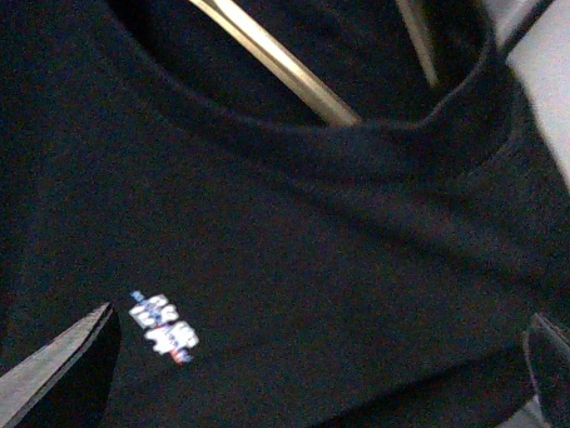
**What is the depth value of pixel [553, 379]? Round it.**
9 centimetres

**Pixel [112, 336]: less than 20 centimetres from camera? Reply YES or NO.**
YES

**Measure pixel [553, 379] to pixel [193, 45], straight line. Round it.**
13 centimetres

